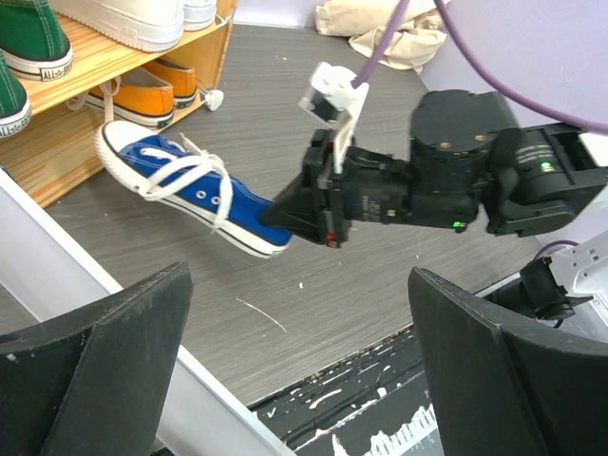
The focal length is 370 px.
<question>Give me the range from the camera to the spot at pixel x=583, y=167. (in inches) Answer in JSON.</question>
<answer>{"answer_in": 11.3}</answer>
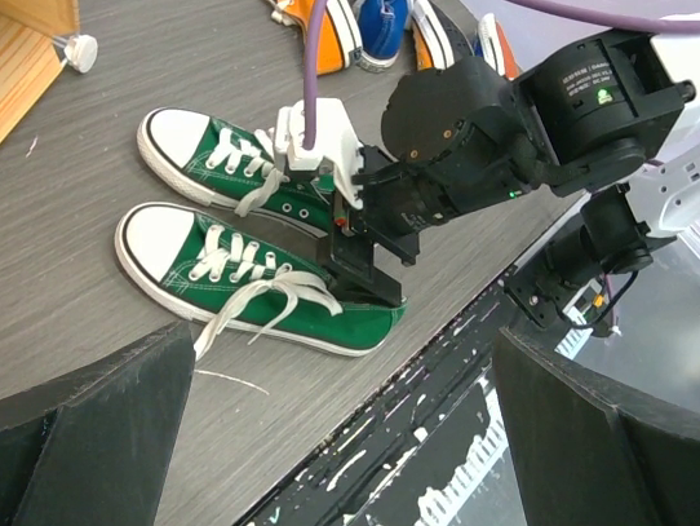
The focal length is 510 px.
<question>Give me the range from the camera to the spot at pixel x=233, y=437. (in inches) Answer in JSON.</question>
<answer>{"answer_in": 16.6}</answer>
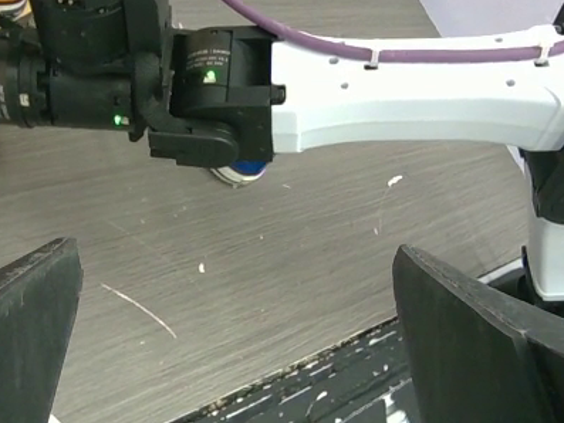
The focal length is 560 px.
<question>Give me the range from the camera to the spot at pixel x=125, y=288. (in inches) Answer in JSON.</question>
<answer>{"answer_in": 19.1}</answer>
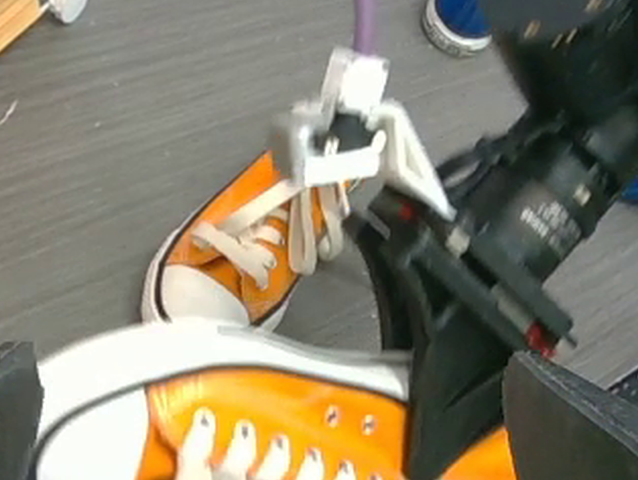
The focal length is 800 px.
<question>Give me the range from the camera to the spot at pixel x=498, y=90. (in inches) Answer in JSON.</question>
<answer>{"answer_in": 29.0}</answer>
